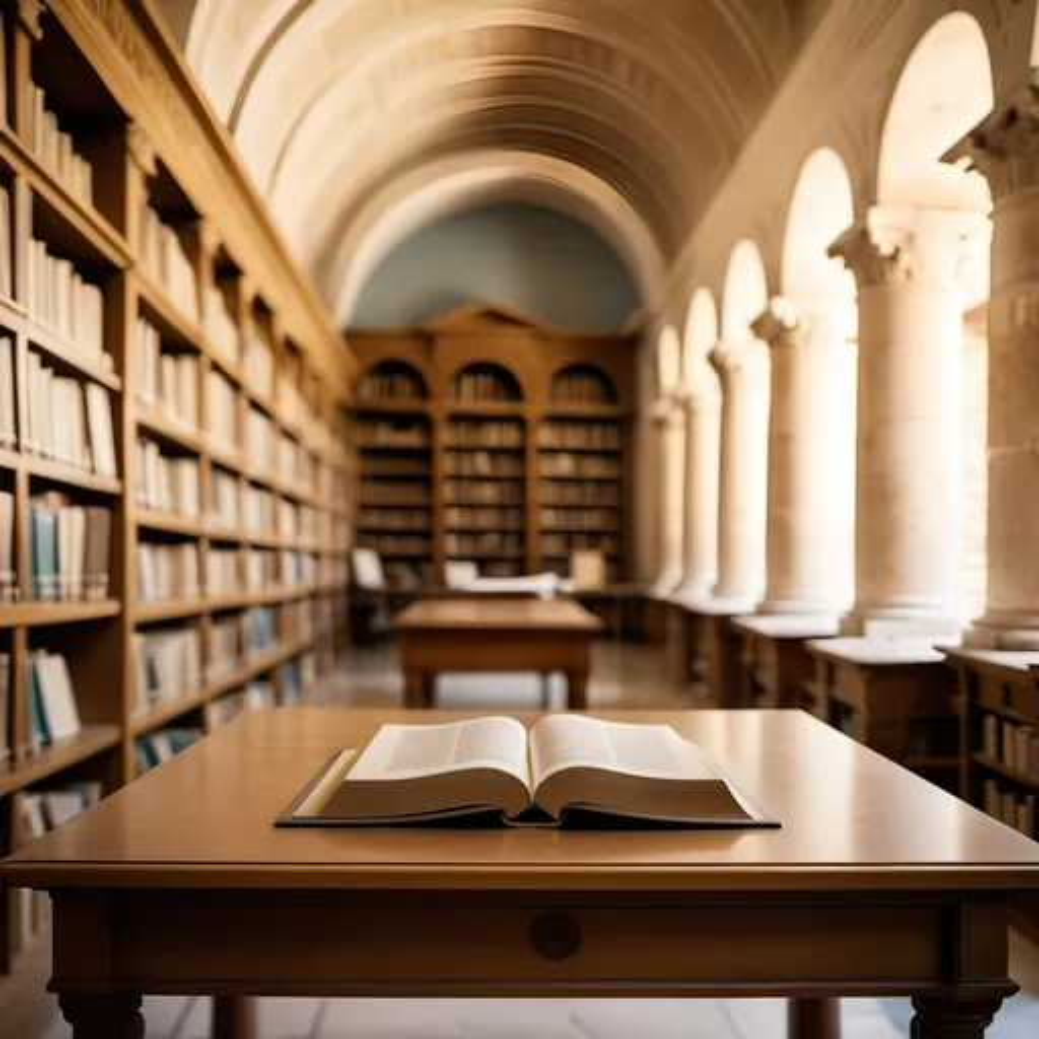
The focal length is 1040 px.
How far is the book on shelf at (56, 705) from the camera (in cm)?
336.5
